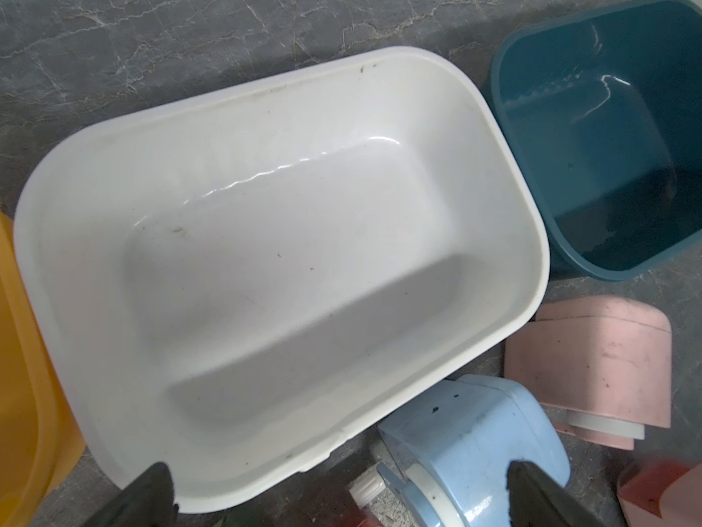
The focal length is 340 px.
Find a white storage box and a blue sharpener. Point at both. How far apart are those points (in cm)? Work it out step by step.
White storage box: pixel (266, 252), depth ≈ 21.8 cm
Blue sharpener: pixel (476, 441), depth ≈ 15.3 cm
Offset across the image ≈ 13.9 cm
Depth offset = 21.8 - 15.3 = 6.5 cm
Total distance = √(offset across the image² + depth offset²) = √(13.9² + 6.5²) = 15.3 cm
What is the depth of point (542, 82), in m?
0.292
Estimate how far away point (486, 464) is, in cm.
15.1
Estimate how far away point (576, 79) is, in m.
0.309
